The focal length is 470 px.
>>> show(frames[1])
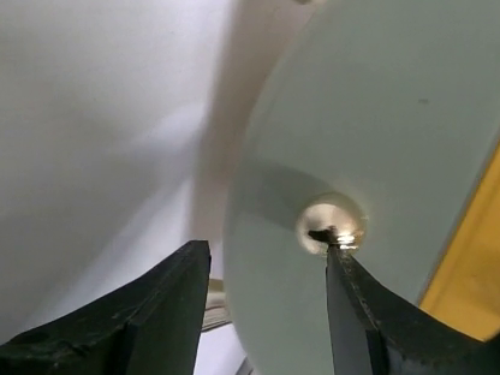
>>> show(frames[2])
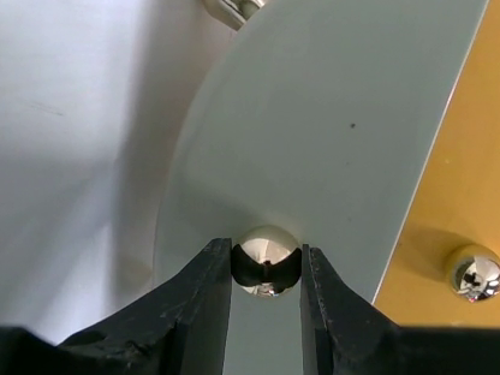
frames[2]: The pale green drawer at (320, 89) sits 5.4 inches from the camera.
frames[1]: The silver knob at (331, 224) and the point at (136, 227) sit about 2.4 inches from each other.
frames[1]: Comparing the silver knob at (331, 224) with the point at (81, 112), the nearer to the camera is the point at (81, 112).
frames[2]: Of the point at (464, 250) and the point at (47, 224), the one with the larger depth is the point at (464, 250).
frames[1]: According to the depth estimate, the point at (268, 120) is 5.9 inches from the camera.
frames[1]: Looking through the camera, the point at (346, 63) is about 5.4 inches away.
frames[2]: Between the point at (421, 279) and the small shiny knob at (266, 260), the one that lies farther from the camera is the point at (421, 279).
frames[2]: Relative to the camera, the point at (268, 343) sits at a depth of 6.3 inches.
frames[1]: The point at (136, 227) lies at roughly 6.0 inches from the camera.
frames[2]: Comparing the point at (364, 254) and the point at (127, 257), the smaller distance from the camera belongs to the point at (364, 254).
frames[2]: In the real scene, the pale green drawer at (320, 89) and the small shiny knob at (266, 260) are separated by 2.1 inches, point to point.
